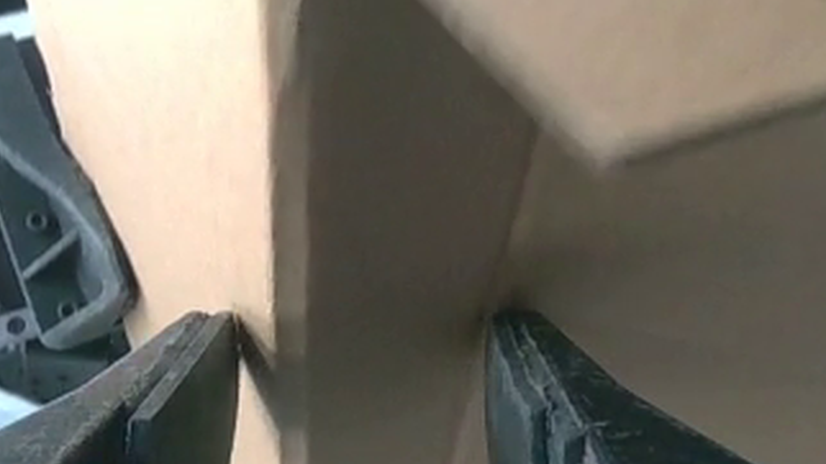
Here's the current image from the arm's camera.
- sideways offset the box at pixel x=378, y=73 vs gripper
- 0.5 centimetres right
- If I'm looking through this camera, how far away is the box?
- 10.3 centimetres
